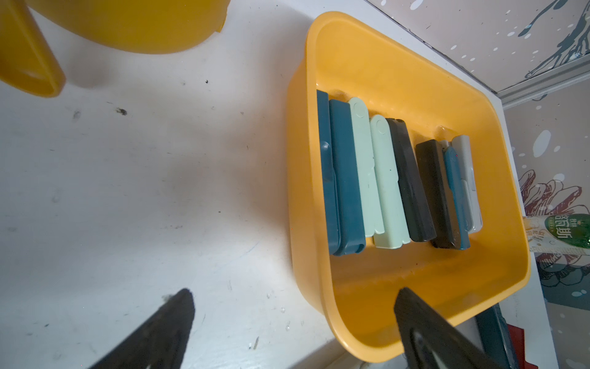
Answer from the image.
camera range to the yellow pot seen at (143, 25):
13 cm
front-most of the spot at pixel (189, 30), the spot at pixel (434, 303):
the spot at pixel (189, 30)
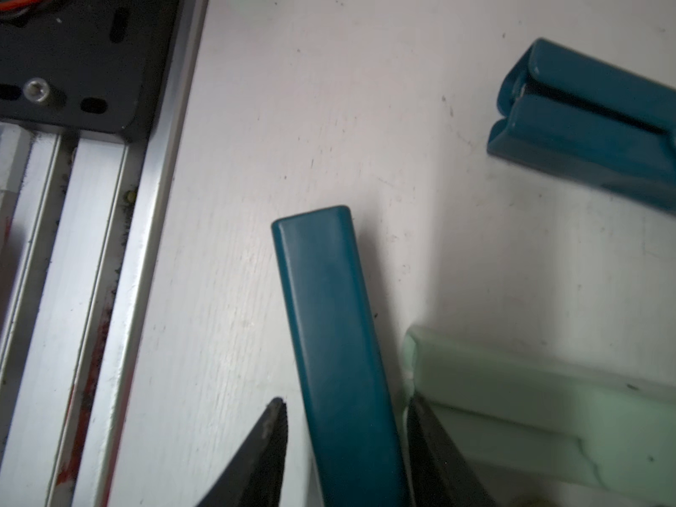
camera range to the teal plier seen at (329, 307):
9 cm
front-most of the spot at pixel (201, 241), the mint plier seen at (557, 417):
the mint plier seen at (557, 417)
